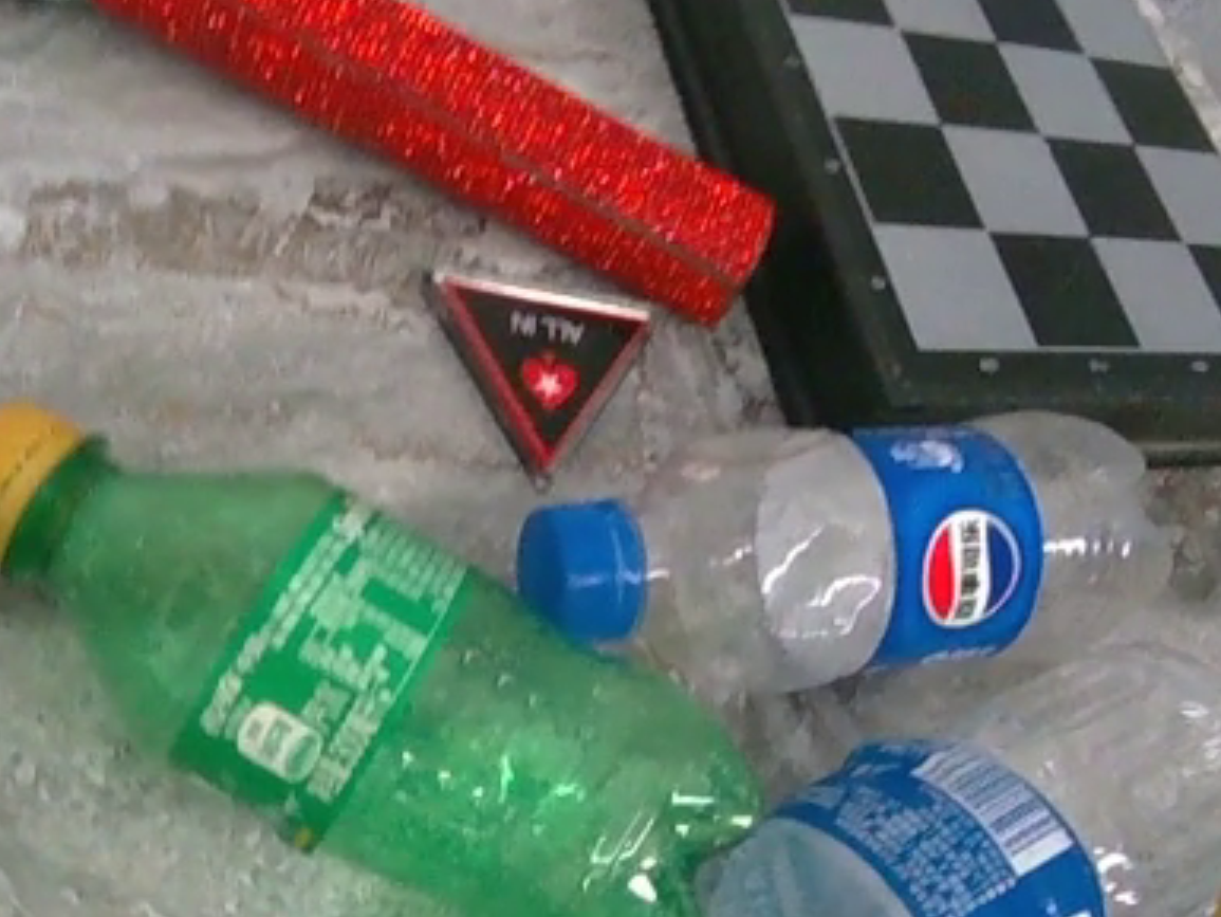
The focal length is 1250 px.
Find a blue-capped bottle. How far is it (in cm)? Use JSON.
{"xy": [784, 560], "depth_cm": 26.0}
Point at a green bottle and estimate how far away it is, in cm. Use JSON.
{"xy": [293, 648], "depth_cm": 20.9}
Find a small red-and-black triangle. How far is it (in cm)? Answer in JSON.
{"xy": [547, 360], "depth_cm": 32.3}
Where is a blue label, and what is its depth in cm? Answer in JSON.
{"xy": [991, 870], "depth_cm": 22.9}
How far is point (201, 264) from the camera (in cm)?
31.0
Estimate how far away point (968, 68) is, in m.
0.39
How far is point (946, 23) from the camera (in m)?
0.40
